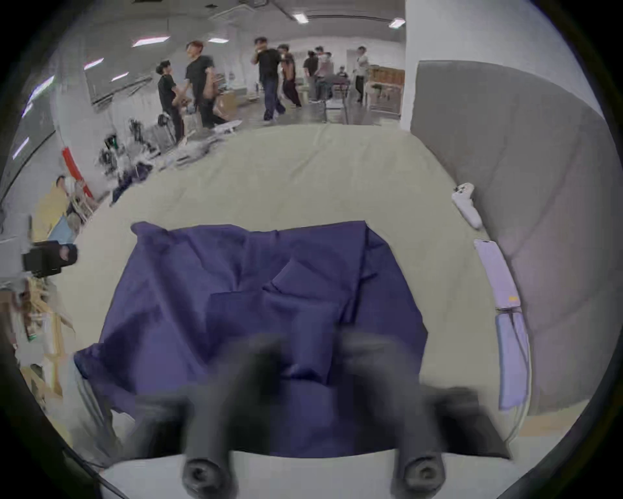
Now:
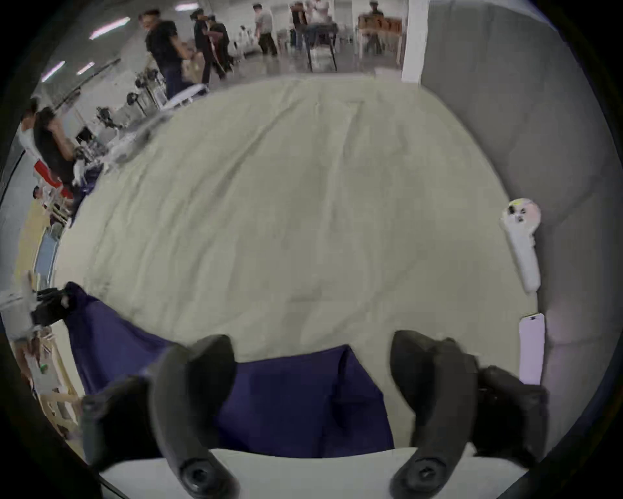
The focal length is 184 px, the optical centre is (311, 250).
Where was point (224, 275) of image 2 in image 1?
[302, 207]
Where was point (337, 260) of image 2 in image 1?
[359, 203]
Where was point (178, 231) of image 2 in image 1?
[267, 193]
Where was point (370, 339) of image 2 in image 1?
[378, 228]
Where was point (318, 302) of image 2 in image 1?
[352, 215]
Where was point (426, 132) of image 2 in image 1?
[405, 161]
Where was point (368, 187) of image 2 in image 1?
[371, 182]
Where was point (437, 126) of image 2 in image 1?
[413, 158]
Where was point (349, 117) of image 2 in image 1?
[360, 154]
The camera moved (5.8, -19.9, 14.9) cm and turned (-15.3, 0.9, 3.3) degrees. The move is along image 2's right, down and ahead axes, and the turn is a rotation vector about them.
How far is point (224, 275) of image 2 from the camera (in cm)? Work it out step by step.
In image 1: (302, 207)
Lens distortion: too large to triangulate
Depth by eye ≈ 17.3 cm
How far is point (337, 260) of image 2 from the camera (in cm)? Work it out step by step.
In image 1: (359, 203)
Lens distortion: small
With the camera's turn undone = (359, 203) rotated by (15.3, -0.9, -3.3) degrees = (357, 143)
Parallax in y = 143 - 260 = -117 px
Pixels from centre = 143 - 250 = -107 px
Depth = (focal length × move down - pixels from centre × move ahead) / parallax = (184 × (-19.9) - (-107) × 14.9) / (-117) = (-3661.6 - (-1594.3)) / (-117) = -2067.3 / (-117) = 17.7 cm
